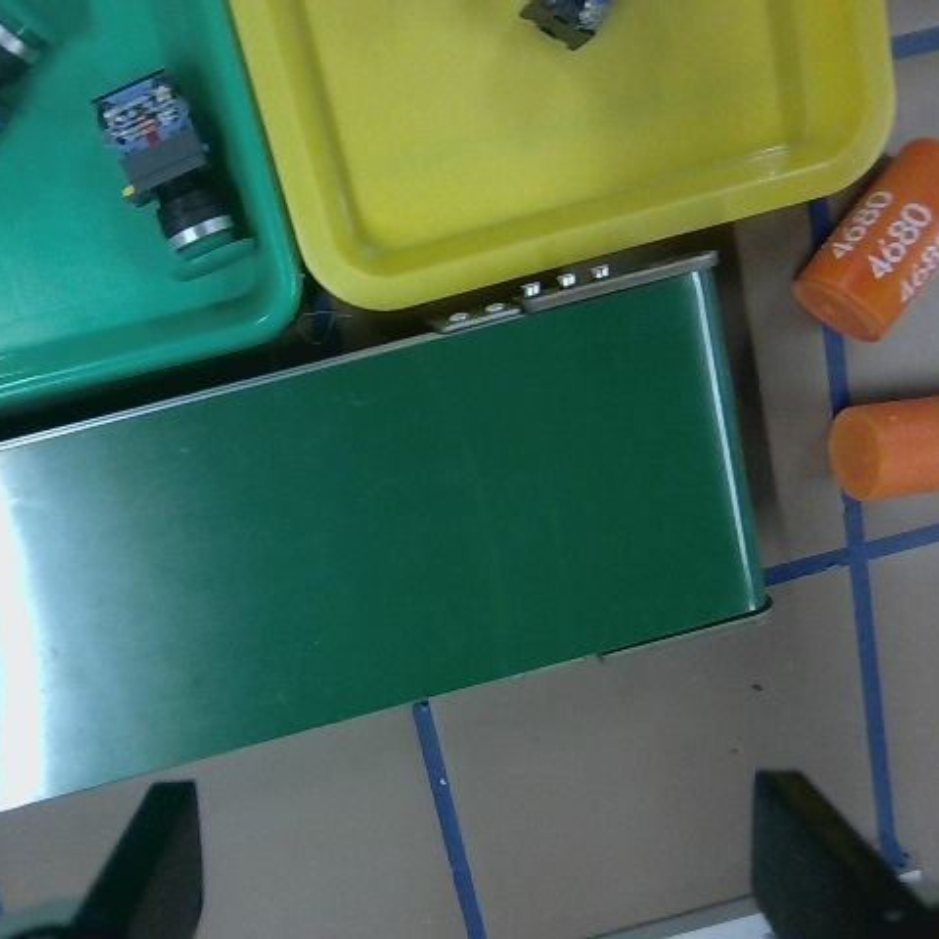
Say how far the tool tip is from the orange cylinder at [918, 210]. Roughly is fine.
0.35 m

